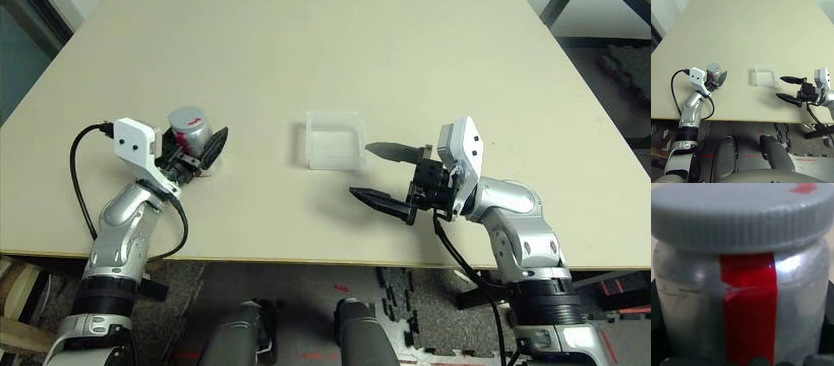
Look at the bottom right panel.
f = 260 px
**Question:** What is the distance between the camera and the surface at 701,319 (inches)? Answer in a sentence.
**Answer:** The distance between the lens and the surface at 701,319 is 2.9 inches.

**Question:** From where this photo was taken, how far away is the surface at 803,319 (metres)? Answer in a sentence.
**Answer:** The surface at 803,319 is at a depth of 0.079 metres.

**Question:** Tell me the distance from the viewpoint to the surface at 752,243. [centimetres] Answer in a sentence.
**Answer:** The surface at 752,243 has a depth from the camera of 6.5 centimetres.

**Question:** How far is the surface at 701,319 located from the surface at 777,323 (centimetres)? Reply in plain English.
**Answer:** Straight-line distance, the surface at 701,319 to the surface at 777,323: 2.2 centimetres.

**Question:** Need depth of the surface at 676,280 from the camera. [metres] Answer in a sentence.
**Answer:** The surface at 676,280 is at a depth of 0.072 metres.

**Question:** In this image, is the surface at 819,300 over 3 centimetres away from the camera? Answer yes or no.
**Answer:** Yes

